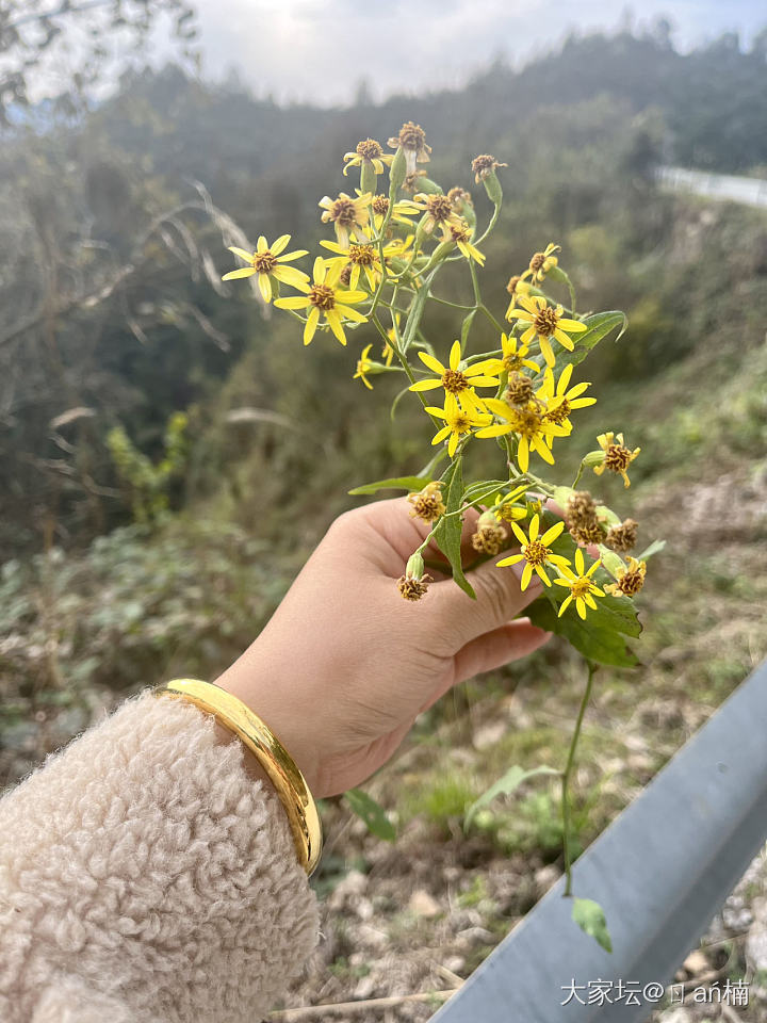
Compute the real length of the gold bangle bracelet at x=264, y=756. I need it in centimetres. around 7.7 cm
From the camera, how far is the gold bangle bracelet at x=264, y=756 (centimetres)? It's about 28.2 cm away.
